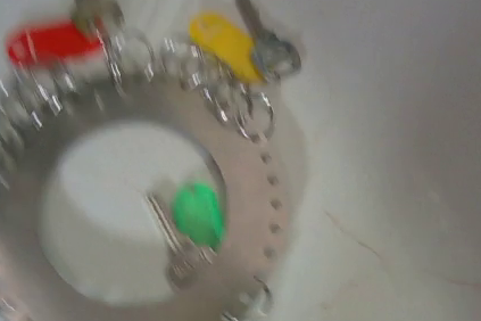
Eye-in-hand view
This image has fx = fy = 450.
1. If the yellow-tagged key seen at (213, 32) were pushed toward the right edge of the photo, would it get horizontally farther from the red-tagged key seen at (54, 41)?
yes
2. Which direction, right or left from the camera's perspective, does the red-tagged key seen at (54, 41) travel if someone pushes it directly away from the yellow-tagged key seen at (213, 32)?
left
